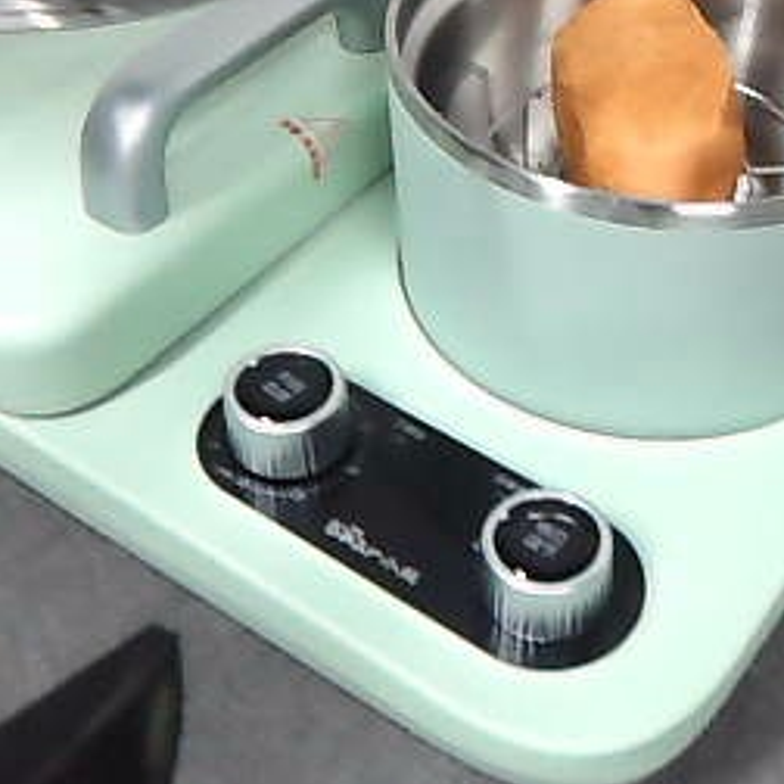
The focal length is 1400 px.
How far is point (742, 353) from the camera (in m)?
0.370
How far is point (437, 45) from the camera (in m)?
0.391
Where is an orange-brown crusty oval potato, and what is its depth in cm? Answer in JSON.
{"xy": [645, 94], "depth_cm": 37.0}
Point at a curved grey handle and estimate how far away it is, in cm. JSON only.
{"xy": [126, 135], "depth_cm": 38.2}
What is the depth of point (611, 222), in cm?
33.7
